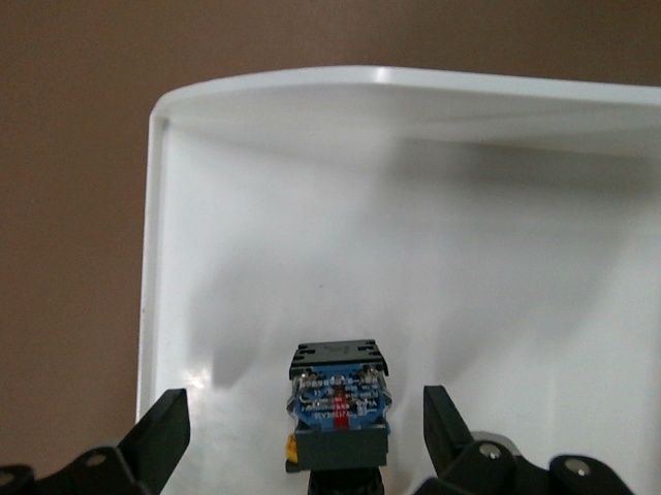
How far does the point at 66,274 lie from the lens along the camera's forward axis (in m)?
0.374

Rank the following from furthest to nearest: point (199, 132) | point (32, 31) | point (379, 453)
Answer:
point (32, 31) > point (199, 132) > point (379, 453)

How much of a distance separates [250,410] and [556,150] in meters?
0.173

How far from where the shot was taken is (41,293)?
1.232 feet

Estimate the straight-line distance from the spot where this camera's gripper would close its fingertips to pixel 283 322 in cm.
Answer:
3.1

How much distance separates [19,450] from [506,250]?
18.87 inches

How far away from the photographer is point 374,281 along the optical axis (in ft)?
0.564

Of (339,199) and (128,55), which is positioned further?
(128,55)

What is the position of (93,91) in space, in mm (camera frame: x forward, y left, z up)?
(362, 219, 145)

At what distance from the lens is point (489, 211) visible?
6.69 inches

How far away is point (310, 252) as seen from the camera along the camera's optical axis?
0.171 meters

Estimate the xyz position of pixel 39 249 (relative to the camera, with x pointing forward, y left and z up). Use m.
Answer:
(0.372, 0.275, 0.000)

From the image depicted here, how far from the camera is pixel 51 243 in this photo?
37.2 cm

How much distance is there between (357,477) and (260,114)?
0.435 ft

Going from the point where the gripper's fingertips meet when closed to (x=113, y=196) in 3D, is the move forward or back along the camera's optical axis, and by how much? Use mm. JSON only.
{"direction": "forward", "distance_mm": 206}

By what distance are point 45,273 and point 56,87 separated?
0.173 metres

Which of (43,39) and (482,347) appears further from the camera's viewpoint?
(43,39)

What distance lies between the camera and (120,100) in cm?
36.3

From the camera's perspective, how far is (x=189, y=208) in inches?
6.56

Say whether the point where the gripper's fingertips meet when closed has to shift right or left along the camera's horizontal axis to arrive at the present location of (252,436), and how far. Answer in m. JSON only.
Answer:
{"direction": "left", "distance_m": 0.025}

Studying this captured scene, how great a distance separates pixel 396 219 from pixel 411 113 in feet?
0.161

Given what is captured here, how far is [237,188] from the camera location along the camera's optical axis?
16.7 centimetres

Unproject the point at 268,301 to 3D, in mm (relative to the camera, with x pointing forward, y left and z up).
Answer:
(172, 28, -23)

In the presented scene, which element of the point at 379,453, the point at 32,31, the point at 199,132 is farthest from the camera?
the point at 32,31

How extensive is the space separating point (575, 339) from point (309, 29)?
1.089 feet

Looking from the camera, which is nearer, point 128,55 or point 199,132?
point 199,132

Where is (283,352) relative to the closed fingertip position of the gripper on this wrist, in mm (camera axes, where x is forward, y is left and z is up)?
(9, 11, 15)
